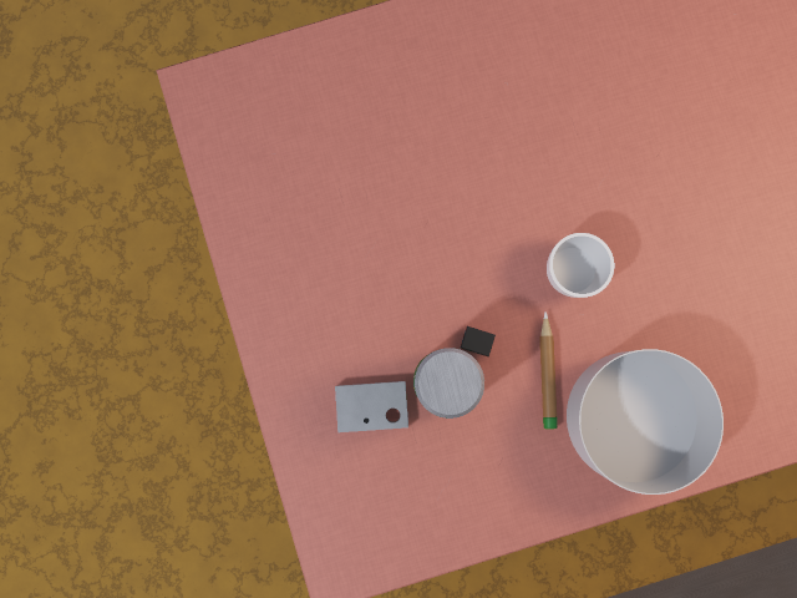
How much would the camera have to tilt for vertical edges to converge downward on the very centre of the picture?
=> 5 deg
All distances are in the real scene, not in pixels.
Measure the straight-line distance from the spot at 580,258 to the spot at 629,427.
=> 0.207 meters
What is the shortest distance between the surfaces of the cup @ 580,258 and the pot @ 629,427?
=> 0.072 meters
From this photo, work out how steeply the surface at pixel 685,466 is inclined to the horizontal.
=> 88 deg
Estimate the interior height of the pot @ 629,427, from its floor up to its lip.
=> 0.073 meters
